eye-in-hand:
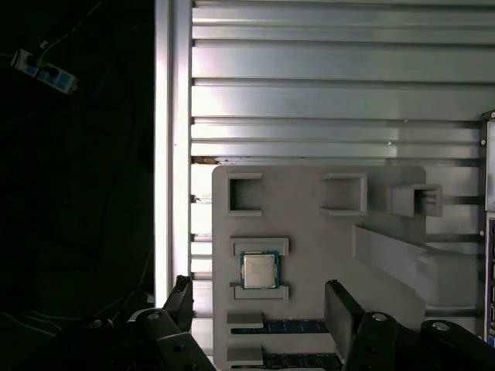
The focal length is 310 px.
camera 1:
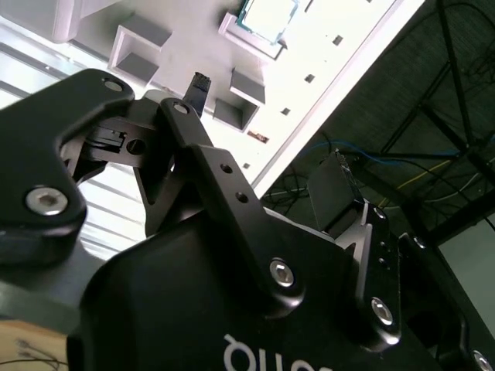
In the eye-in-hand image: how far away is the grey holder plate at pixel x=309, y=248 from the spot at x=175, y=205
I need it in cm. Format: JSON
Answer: {"result_cm": 14}
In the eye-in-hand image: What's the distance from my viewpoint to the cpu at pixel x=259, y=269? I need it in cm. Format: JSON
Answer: {"result_cm": 30}
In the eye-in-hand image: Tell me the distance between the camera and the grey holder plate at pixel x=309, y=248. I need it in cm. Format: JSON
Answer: {"result_cm": 31}
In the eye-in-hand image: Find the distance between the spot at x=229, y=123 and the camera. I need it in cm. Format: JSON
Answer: {"result_cm": 32}
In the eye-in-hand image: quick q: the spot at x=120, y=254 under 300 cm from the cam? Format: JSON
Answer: {"result": true}
